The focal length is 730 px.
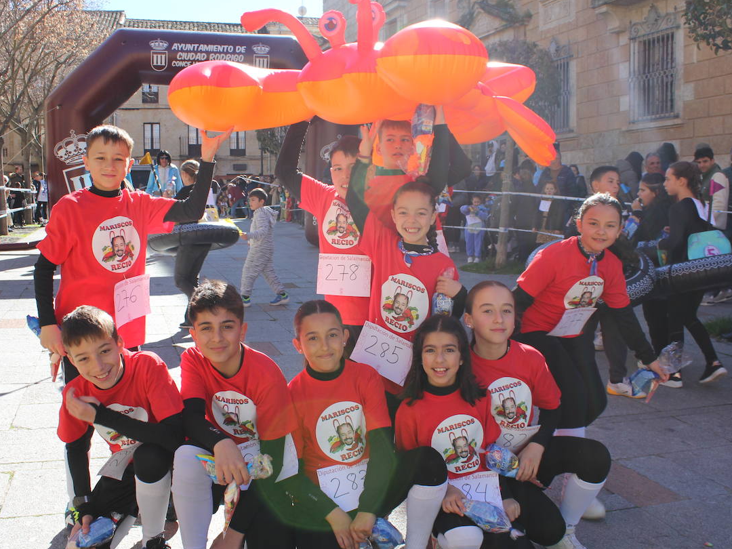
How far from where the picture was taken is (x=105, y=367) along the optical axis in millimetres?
2719

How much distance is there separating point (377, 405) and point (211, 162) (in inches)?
51.8

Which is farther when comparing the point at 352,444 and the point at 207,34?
the point at 207,34

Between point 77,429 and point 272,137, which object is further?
point 272,137

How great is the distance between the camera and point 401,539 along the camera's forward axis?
2706 mm

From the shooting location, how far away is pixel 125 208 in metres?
3.16

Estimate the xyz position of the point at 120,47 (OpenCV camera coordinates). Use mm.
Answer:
(-3346, -3095, 9813)

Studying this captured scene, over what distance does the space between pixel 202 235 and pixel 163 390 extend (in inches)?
173

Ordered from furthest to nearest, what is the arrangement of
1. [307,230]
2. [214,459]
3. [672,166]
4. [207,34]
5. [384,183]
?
[307,230]
[207,34]
[672,166]
[384,183]
[214,459]

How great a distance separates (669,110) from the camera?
44.5ft

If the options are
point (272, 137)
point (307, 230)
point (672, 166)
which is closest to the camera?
point (672, 166)

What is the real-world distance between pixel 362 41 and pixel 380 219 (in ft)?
2.50

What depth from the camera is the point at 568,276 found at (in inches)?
137

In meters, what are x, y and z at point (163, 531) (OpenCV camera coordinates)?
(-0.77, 0.97, 2.72)

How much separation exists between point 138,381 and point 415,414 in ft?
3.59

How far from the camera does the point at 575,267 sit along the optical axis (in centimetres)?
349

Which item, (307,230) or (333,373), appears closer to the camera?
(333,373)

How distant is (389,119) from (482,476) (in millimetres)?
1555

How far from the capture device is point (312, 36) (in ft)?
10.5

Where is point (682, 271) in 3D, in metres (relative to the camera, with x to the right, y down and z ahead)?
(2.21, -0.02, 5.16)

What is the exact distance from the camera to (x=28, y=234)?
19.6 metres

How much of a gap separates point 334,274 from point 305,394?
75cm

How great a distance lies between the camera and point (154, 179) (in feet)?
34.1
